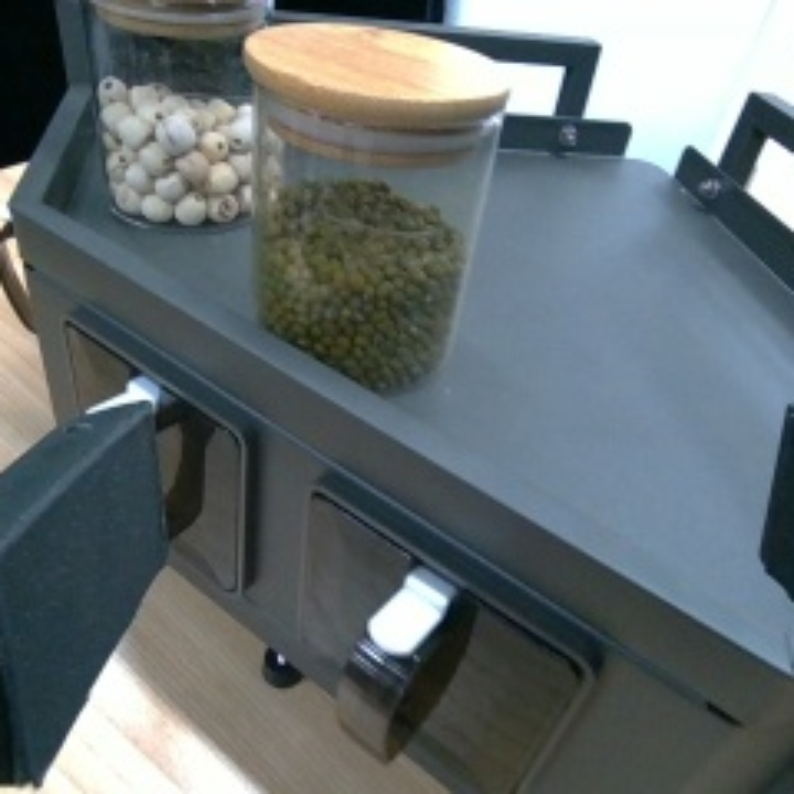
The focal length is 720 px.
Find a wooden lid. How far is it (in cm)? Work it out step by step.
Location: (372, 74)
Opposite edges: (247, 62), (507, 91)
Size in the image = √((507 - 247)² + (91 - 62)²) = 262 px
Real size ≈ 6.1 cm
Distance from the camera = focal length × real size / size in the image = 720 × 6.1 / 262 = 16.8 cm
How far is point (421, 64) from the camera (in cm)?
17.7
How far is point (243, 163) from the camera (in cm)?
26.6
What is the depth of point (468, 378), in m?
0.223
